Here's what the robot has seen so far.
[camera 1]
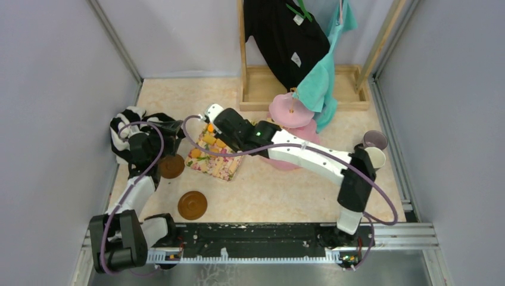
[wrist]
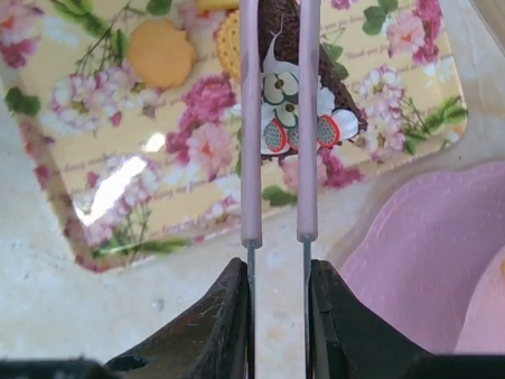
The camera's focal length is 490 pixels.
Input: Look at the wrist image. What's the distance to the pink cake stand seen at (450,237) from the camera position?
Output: 367 millimeters
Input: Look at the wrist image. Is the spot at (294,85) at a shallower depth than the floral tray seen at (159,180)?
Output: yes
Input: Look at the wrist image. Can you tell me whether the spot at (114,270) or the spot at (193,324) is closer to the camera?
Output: the spot at (193,324)
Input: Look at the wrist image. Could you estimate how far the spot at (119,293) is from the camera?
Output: 330 millimeters
